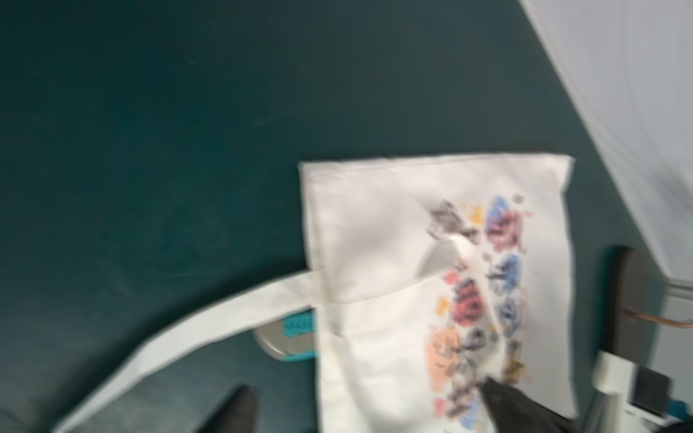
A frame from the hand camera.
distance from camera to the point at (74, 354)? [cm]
Looks like 20.8 centimeters.
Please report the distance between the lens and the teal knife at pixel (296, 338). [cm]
It's roughly 26.5 centimeters from the lens.
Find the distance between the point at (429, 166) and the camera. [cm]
That's 32.1 centimeters.
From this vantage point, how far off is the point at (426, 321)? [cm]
Depth: 30.6 centimeters.
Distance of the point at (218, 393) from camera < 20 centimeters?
No.
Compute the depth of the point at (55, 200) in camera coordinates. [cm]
Looks like 20.1 centimeters.
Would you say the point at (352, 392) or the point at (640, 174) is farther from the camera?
The more distant is the point at (640, 174).
